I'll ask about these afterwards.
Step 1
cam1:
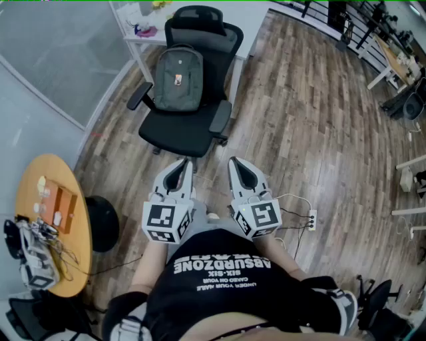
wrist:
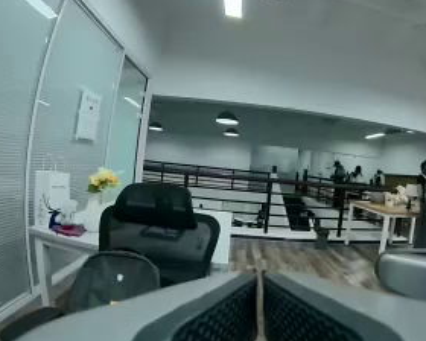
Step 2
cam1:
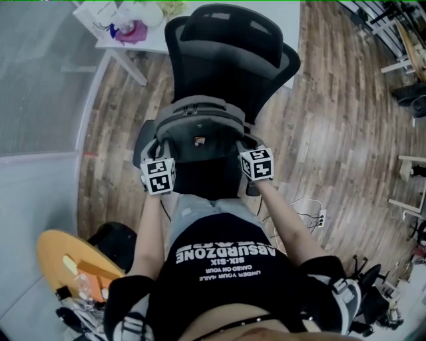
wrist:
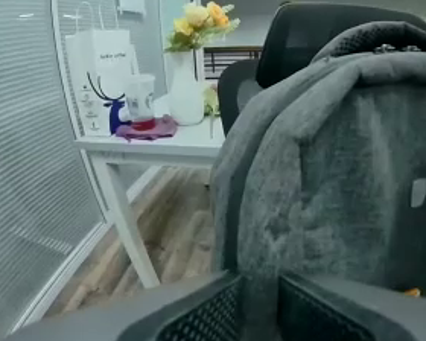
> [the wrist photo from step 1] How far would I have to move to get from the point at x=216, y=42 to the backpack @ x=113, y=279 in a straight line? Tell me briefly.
Just about 3.60 m.
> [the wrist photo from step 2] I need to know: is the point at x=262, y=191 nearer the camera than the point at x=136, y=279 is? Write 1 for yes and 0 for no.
1
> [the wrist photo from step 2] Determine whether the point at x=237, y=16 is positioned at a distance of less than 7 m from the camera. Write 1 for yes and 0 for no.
1
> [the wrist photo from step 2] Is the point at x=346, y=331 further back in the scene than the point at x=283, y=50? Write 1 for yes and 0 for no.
0
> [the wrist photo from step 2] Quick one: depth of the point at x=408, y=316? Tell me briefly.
0.05 m, roughly.
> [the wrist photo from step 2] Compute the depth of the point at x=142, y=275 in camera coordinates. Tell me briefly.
Somewhere near 0.92 m.
